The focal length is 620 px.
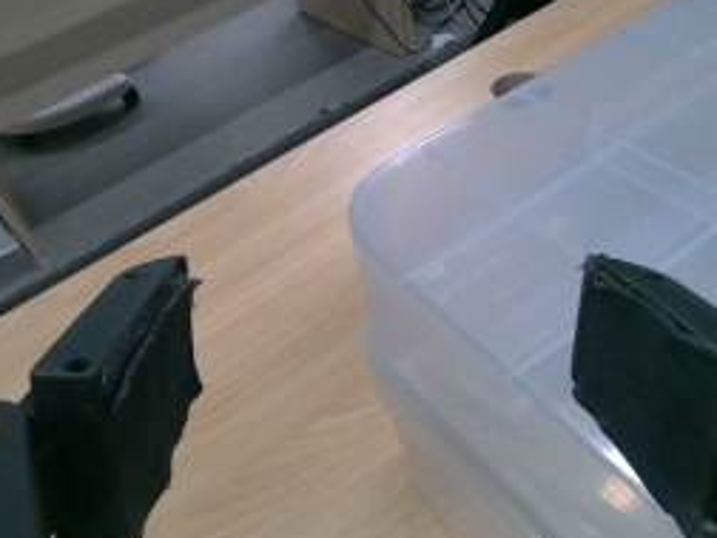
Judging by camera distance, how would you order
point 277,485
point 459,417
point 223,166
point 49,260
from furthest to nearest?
1. point 223,166
2. point 49,260
3. point 277,485
4. point 459,417

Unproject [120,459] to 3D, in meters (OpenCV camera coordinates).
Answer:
(-0.027, 0.022, 0.070)

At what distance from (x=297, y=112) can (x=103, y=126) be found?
0.617m

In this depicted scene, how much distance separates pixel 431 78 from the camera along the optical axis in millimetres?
589

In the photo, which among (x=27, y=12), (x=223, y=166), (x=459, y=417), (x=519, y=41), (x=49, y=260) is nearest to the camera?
(x=459, y=417)

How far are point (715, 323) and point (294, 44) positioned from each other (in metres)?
2.058

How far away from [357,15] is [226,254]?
159.2cm

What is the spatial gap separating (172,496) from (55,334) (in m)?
0.170

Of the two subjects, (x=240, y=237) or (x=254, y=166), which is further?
(x=254, y=166)

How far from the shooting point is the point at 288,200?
497 mm

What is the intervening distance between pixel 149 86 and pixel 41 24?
75.3cm

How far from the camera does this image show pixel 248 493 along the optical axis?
0.331 meters

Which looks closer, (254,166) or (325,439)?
(325,439)

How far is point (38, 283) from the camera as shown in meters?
1.388

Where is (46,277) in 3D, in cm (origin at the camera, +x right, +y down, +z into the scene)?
(-72.9, 2.0, 139.8)

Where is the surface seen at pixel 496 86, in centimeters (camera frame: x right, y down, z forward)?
(12.4, -16.5, 56.4)

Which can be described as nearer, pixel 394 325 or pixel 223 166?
pixel 394 325

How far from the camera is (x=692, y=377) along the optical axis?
0.078m

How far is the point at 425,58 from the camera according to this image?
5.884 feet

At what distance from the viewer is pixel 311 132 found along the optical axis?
5.344 feet

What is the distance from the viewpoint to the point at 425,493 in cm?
30.5

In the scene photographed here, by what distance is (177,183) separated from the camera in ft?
5.166

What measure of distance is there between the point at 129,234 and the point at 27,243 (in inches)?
9.14
